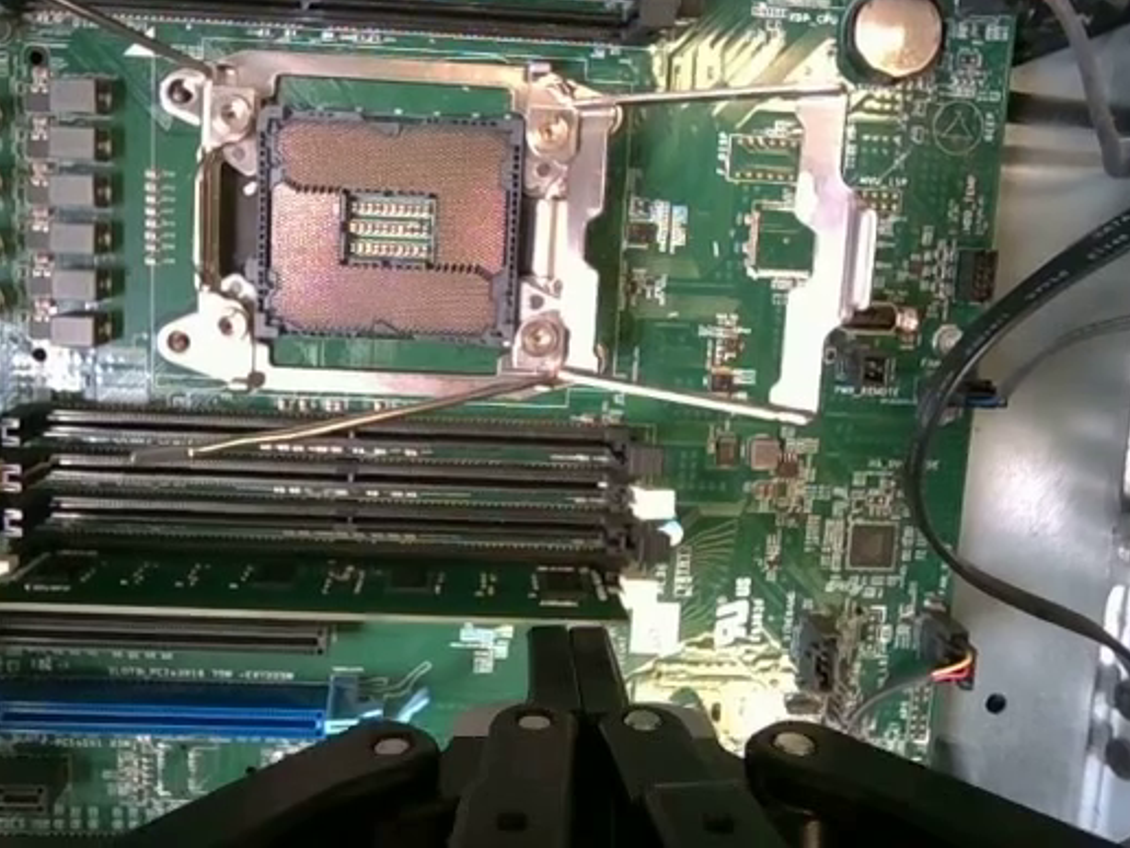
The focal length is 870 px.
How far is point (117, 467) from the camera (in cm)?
20.0
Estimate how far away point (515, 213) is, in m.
0.20
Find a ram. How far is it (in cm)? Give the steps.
Location: (309, 579)
Edges: (3, 578), (621, 589)
Span in pixels = √((621 - 3)² + (589 - 578)²) = 618 px
Physical span ≈ 13.2 cm
Depth = focal length · physical span / span in pixels = 870 · 13.2 / 618 = 18.6 cm
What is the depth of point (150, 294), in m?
0.20
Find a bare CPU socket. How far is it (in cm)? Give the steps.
Location: (379, 226)
Edges: (259, 220), (517, 231)
Span in pixels = √((517 - 259)² + (231 - 220)²) = 258 px
Physical span ≈ 5.8 cm
Depth = focal length · physical span / span in pixels = 870 · 5.8 / 258 = 19.6 cm
